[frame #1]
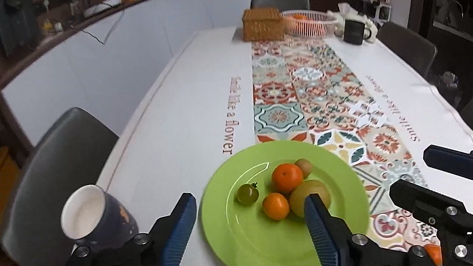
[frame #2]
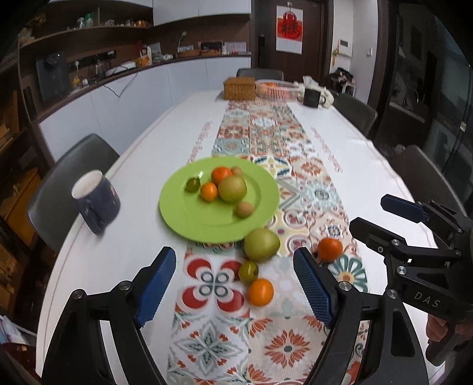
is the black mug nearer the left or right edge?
Left.
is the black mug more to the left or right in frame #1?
Right.
